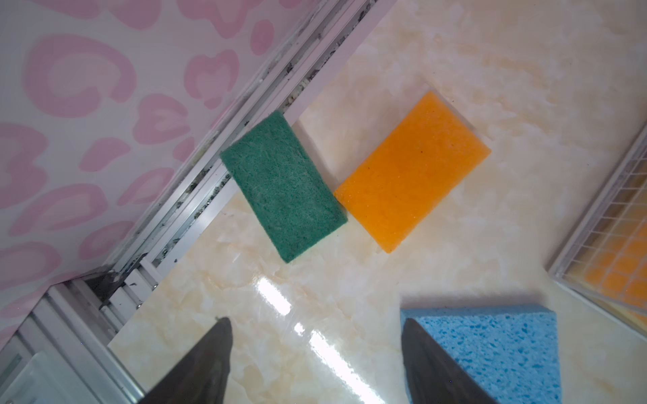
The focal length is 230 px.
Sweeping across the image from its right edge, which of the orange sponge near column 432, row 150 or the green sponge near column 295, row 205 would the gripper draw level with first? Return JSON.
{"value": "the orange sponge"}
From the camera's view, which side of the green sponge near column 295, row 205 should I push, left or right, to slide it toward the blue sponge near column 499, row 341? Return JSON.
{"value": "left"}
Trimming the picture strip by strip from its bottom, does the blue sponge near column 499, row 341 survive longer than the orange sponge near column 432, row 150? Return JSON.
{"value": "no"}
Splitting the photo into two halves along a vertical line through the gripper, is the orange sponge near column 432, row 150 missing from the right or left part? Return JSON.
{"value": "left"}
